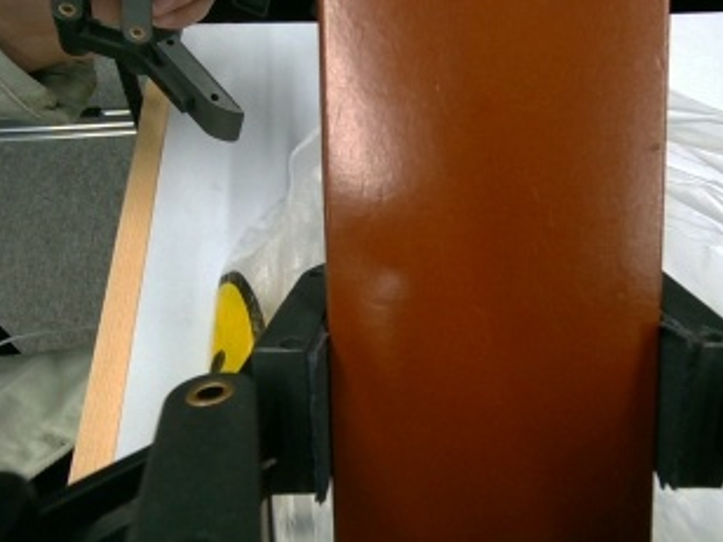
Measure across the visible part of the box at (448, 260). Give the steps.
True size ≈ 4.8 cm
Opposite edges: (327, 260), (660, 260)
Size in pixels = 660 − 327 = 333 px
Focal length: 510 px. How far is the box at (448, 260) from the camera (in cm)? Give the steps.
Distance from the camera = focal length × true size ÷ size in pixels = 510 × 4.8 ÷ 333 = 7.4 cm
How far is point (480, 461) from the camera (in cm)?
7.7
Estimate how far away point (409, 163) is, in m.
0.072
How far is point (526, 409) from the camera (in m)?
0.076
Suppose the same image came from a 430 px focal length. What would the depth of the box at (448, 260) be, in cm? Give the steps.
Distance from the camera = focal length × true size ÷ size in pixels = 430 × 4.8 ÷ 333 = 6.2 cm
